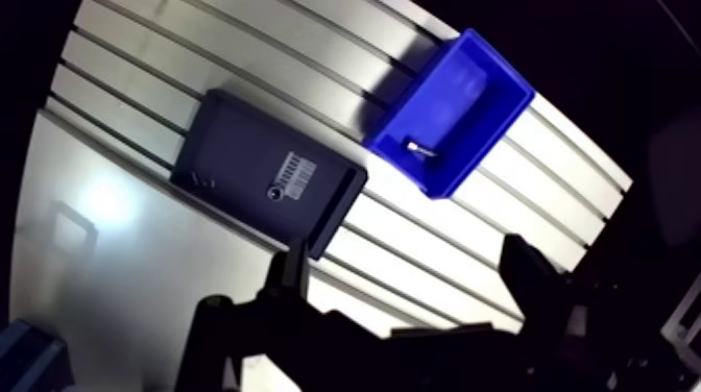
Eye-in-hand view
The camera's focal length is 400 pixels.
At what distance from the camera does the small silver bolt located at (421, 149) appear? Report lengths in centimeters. 46.2 cm
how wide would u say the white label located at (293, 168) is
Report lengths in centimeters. 3.6 cm
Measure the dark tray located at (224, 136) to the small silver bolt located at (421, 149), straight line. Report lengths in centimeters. 23.4 cm
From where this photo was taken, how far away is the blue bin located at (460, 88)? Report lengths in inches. 17.5 in
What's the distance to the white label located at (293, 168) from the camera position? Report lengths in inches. 18.6 in
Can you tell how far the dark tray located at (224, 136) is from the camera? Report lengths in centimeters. 46.3 cm
